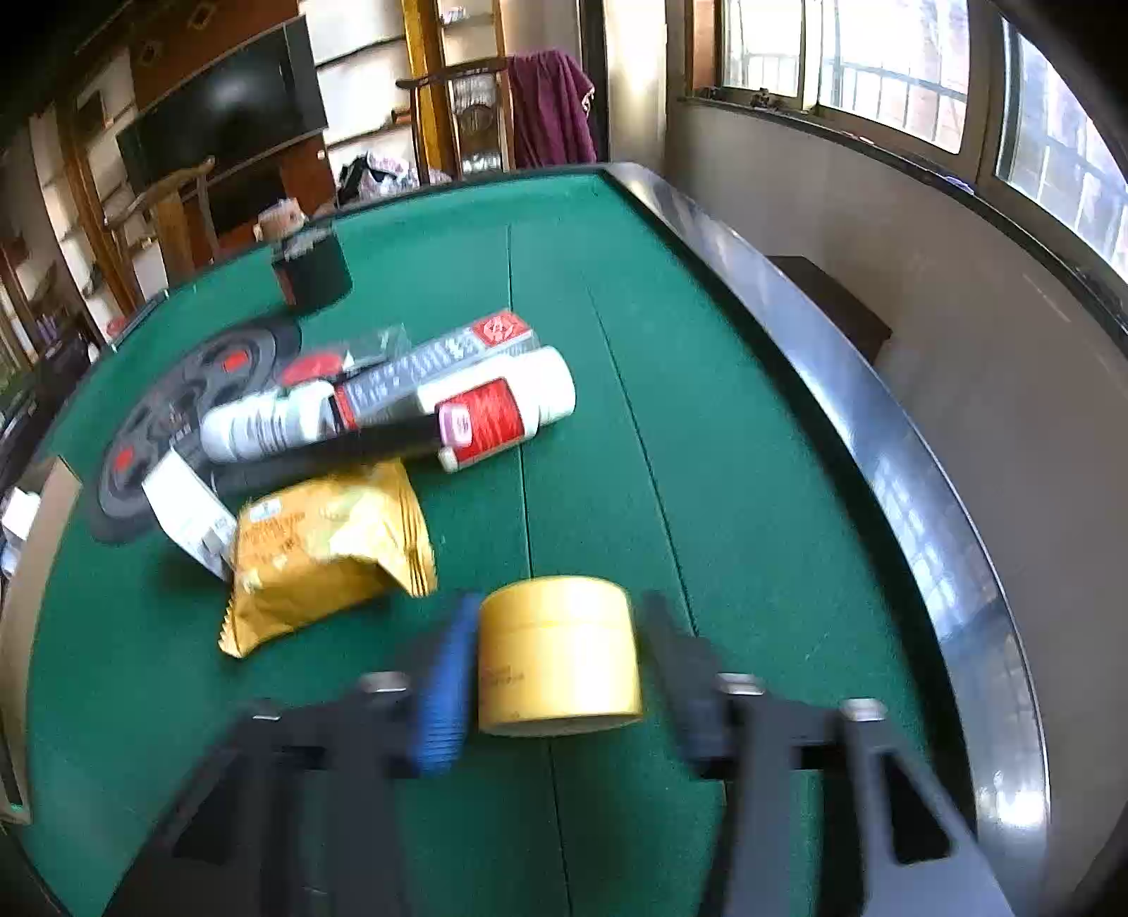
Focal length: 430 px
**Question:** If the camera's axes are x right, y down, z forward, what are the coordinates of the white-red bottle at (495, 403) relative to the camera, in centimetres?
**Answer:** (-2.2, -3.0, 15.4)

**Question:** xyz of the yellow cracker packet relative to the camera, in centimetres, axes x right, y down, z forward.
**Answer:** (-7.5, 1.9, 12.4)

